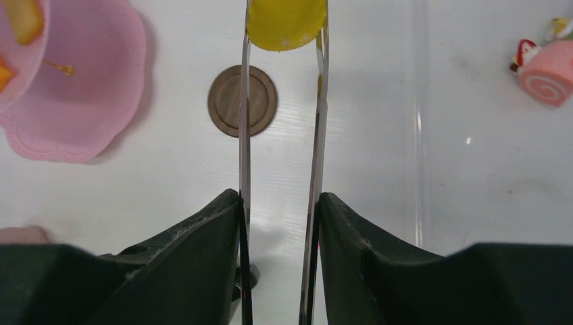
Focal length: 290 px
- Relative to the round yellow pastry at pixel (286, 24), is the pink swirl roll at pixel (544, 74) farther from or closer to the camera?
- farther
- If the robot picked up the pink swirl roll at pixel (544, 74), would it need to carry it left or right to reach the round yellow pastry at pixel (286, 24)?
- left
